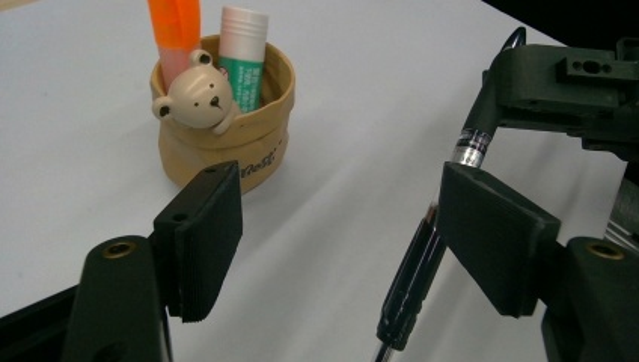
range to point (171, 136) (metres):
0.173
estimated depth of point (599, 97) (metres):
0.122
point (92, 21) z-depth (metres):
0.292
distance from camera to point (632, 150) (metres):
0.161
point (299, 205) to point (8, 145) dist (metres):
0.198
